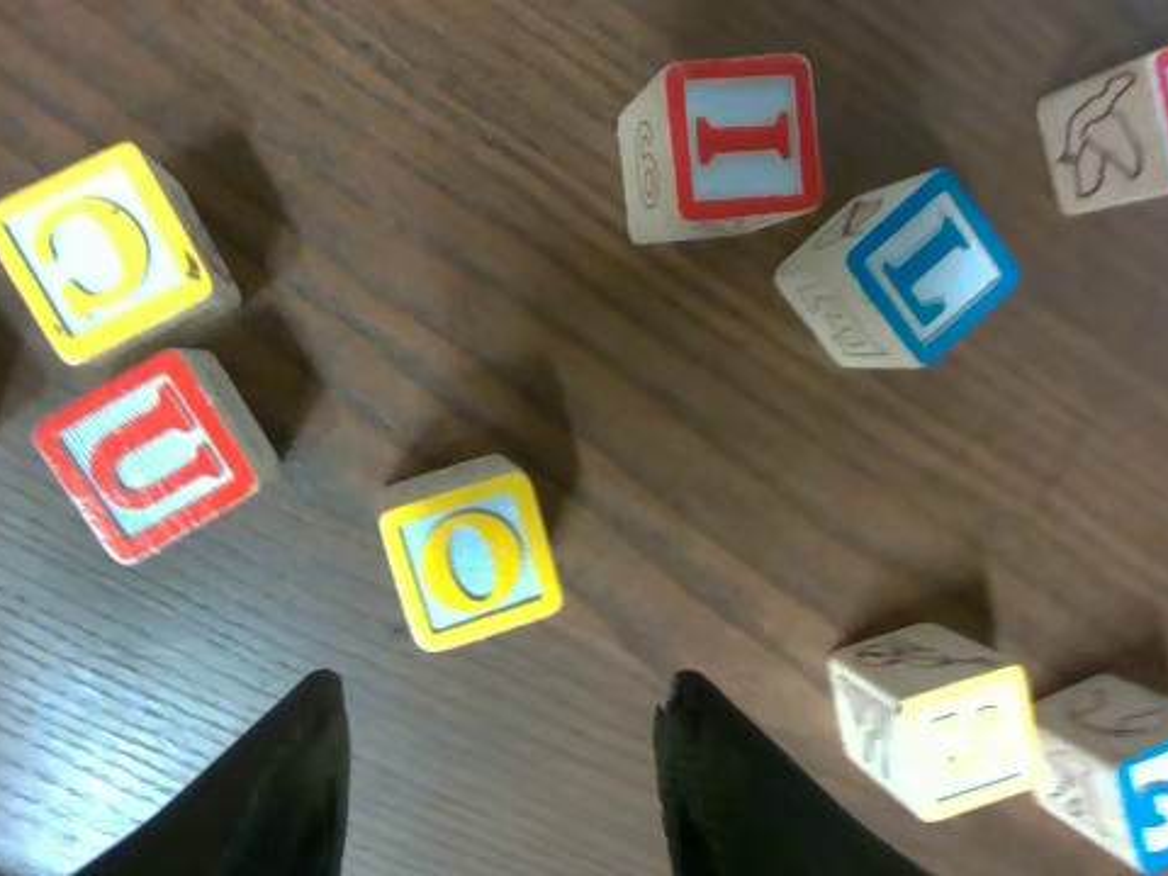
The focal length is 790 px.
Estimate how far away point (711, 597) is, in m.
0.19
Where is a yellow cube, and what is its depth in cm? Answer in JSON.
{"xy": [468, 546], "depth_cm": 15.0}
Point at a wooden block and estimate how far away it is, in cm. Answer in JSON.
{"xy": [98, 239], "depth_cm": 13.7}
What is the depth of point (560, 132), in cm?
17.6
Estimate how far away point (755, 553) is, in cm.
19.2
